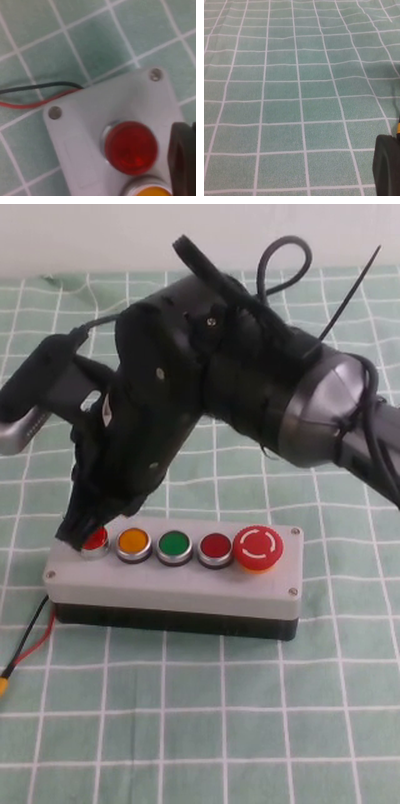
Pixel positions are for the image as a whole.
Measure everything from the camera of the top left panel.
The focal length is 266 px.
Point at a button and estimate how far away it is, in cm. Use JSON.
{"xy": [130, 146], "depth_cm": 12.7}
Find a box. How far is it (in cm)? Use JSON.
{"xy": [76, 129], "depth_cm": 14.2}
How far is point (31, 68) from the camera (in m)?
0.20
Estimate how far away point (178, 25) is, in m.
0.21
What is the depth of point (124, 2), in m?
0.21
